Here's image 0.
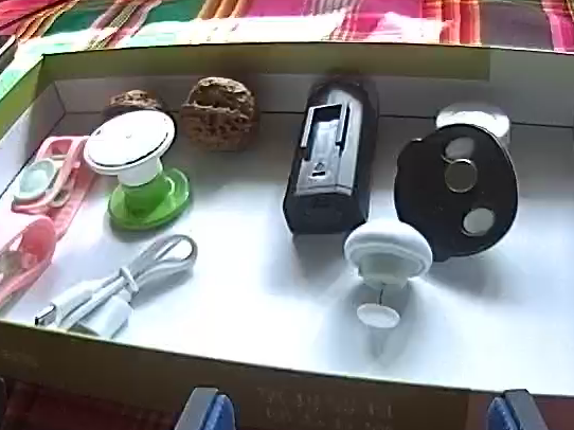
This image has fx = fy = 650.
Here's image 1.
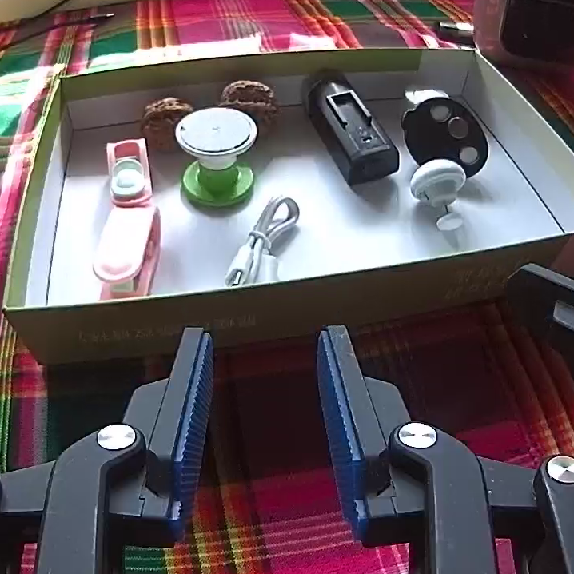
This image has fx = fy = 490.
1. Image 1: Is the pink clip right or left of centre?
Left.
